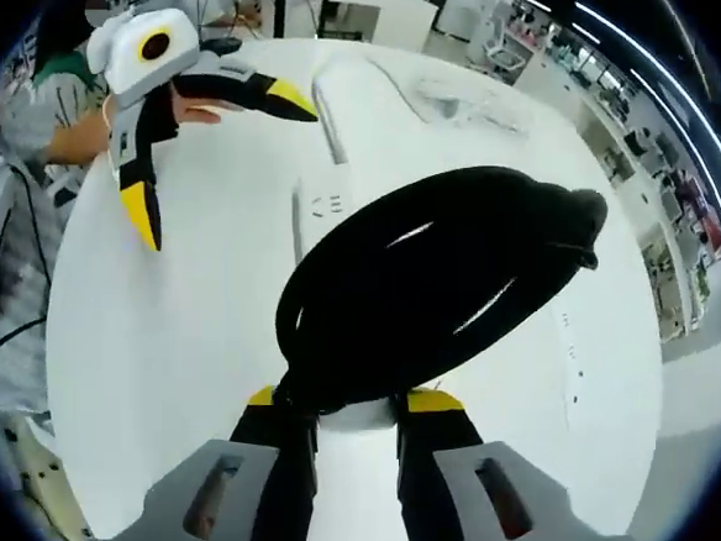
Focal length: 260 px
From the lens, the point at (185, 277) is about 7.3 inches away.
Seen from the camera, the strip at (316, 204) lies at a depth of 8.3 inches.
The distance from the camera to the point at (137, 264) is 7.0 inches.
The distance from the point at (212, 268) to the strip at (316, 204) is 4.1 inches.
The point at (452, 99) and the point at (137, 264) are 17.8 inches apart.
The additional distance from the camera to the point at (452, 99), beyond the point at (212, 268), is 4.8 inches.
